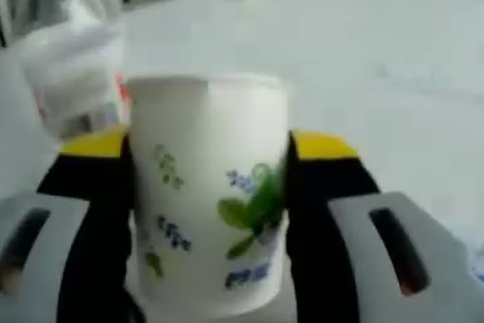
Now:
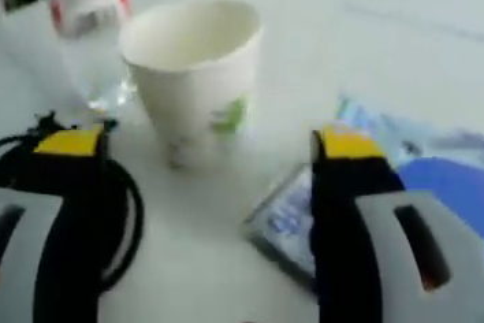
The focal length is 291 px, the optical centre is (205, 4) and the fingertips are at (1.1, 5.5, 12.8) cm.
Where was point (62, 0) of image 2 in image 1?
[45, 97]
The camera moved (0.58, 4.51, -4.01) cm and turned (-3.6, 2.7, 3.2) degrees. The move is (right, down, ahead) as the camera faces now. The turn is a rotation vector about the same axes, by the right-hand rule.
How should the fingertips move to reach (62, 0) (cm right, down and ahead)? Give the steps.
In image 1: (45, 97)
Lens distortion: too large to triangulate
Depth ≈ 16.4 cm
Right of the camera ≈ -8.8 cm
Down from the camera ≈ -0.2 cm
Offset = (right, down, depth) - fingertips = (-8.8, -0.2, 16.4) - (1.1, 5.5, 12.8) = (-9.9, -5.7, 3.6) cm
Between the fingers? no
